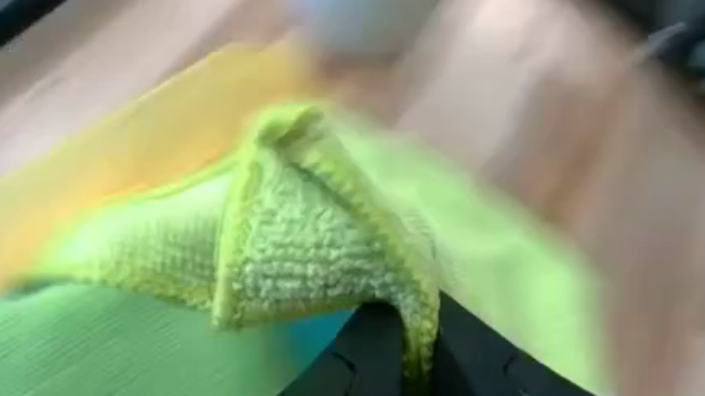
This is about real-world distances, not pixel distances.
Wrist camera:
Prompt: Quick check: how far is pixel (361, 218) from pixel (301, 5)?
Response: Approx. 9.3 inches

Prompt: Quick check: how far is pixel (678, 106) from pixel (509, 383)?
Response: Approx. 16.5 inches

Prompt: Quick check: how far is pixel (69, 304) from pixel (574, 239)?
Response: Approx. 10.7 inches

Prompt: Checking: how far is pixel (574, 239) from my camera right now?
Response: Approx. 12.6 inches

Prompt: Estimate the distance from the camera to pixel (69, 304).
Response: Approx. 8.2 inches

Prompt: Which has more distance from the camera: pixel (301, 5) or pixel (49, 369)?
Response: Pixel (301, 5)

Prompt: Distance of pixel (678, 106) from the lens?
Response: Approx. 15.8 inches

